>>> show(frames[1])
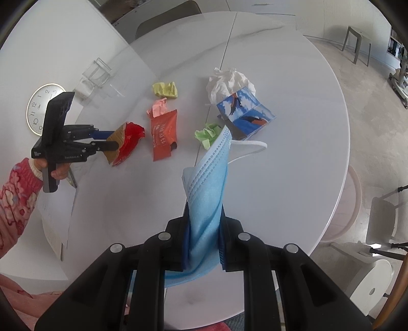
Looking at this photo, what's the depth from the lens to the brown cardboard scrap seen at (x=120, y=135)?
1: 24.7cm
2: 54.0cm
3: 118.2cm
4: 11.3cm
1
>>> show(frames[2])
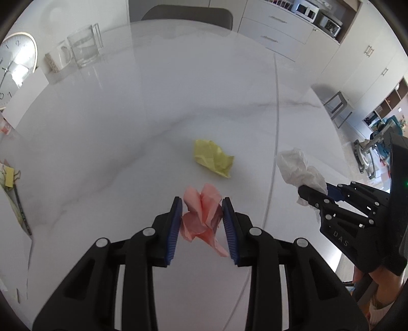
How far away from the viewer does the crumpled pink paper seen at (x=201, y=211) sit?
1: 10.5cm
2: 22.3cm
1
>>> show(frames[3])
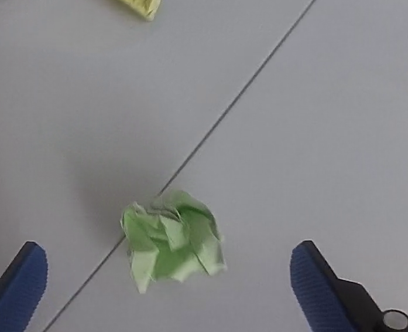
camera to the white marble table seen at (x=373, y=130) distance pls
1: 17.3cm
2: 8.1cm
1
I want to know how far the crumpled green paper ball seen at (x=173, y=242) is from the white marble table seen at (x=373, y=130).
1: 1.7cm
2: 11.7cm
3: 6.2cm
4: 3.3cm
2
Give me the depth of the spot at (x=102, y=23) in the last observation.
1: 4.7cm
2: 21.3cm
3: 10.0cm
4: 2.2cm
2
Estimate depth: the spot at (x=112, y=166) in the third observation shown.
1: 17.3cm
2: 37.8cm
1
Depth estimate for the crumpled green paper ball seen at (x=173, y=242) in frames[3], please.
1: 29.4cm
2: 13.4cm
2
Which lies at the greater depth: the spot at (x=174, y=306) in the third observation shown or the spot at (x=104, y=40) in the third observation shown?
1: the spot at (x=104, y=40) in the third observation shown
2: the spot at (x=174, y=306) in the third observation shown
1
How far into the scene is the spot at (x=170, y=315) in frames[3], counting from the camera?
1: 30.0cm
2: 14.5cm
2
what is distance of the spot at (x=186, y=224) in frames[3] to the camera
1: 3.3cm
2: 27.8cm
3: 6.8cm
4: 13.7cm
4
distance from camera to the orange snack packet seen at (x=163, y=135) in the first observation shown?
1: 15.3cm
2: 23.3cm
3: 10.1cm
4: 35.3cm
2
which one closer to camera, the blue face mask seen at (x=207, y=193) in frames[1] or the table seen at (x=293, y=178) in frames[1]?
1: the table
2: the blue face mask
2
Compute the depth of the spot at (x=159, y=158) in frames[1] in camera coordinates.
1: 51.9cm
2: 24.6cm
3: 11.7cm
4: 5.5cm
2
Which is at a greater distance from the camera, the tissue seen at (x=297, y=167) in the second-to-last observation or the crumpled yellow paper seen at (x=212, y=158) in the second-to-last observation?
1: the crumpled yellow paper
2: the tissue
1
